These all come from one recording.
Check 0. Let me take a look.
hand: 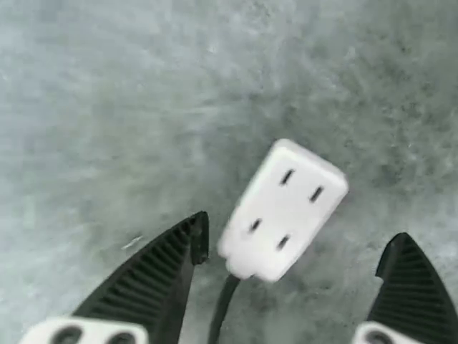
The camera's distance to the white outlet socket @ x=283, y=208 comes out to 121 mm.
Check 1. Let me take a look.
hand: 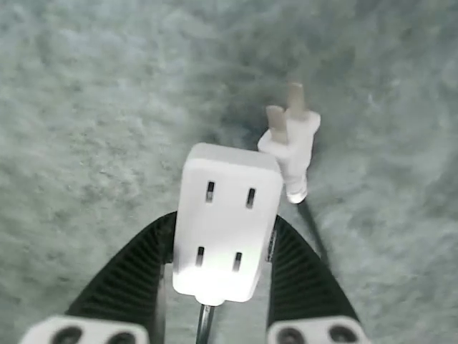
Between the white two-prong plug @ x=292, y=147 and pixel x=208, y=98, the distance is 35 mm.
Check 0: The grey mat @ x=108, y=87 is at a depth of 134 mm.
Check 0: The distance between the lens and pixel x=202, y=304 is 164 mm.
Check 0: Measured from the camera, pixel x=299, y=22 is 114 mm away.
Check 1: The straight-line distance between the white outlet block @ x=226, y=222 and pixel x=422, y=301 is 155 mm.
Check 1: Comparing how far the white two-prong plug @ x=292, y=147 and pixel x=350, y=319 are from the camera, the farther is the white two-prong plug @ x=292, y=147.
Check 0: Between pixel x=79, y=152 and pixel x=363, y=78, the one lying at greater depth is pixel x=79, y=152.
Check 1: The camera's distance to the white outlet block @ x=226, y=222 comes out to 108 mm.
